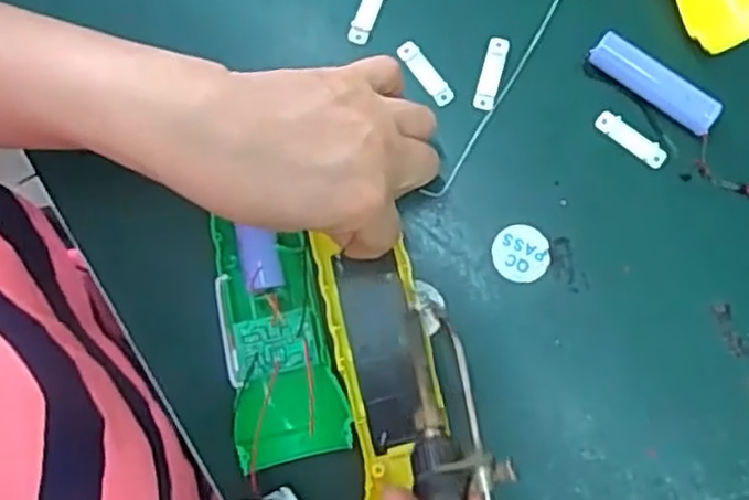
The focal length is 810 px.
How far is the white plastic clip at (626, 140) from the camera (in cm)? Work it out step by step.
Edge pixels: (598, 116), (665, 163)
Actual size ≈ 4.0 cm
Size in the image = √((665 − 598)² + (163 − 116)²) = 82 px
Distance from the camera = focal length × actual size ÷ size in the image = 810 × 4.0 ÷ 82 = 39.5 cm
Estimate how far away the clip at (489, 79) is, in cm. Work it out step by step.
Edge pixels: (502, 37), (481, 111)
Actual size ≈ 3.8 cm
Size in the image = √((502 − 481)² + (111 − 37)²) = 77 px
Distance from the camera = focal length × actual size ÷ size in the image = 810 × 3.8 ÷ 77 = 40.0 cm
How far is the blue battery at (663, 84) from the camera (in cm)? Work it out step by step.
Edge pixels: (596, 44), (714, 123)
Actual size ≈ 6.8 cm
Size in the image = √((714 − 596)² + (123 − 44)²) = 142 px
Distance from the camera = focal length × actual size ÷ size in the image = 810 × 6.8 ÷ 142 = 38.8 cm
